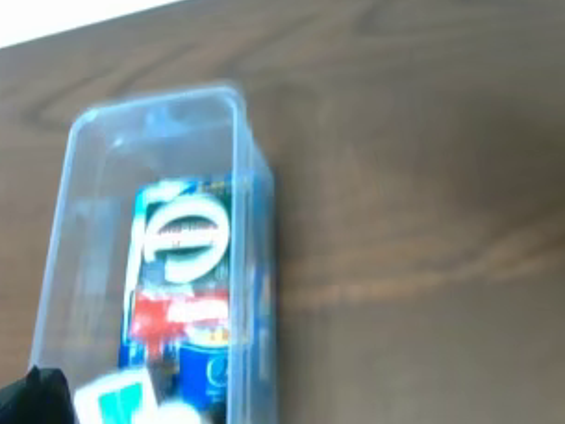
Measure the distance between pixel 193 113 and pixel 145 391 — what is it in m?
0.19

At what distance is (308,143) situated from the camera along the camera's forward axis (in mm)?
510

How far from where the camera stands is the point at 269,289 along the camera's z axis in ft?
1.43

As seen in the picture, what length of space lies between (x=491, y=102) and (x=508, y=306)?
6.70 inches

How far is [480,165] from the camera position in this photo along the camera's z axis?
452 millimetres

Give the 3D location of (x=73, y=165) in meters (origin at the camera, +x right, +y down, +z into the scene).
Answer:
(-0.143, -0.032, 0.438)

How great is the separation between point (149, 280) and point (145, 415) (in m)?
0.08

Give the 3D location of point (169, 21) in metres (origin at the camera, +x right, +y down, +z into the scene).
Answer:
(-0.111, -0.191, 0.618)

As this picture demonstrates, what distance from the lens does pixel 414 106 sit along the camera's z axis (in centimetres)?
49.3

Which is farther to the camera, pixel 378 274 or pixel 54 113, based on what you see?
pixel 54 113

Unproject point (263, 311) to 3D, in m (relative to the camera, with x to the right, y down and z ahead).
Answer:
(-0.012, 0.070, 0.426)

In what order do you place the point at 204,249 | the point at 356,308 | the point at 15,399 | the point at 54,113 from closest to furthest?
the point at 15,399 → the point at 204,249 → the point at 356,308 → the point at 54,113

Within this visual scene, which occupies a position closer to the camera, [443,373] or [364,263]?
[443,373]

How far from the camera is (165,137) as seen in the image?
0.47 m

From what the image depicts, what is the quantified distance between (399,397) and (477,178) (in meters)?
0.17

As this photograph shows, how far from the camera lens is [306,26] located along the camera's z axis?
0.56 m

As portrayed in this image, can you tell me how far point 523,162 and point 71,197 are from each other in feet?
1.08

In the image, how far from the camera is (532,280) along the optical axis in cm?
40.4

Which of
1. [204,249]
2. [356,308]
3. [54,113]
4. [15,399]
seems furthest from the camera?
[54,113]

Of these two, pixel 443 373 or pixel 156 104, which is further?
pixel 156 104

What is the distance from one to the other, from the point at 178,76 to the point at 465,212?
302mm

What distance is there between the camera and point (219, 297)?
1.279ft

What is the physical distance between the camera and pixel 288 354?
440 mm
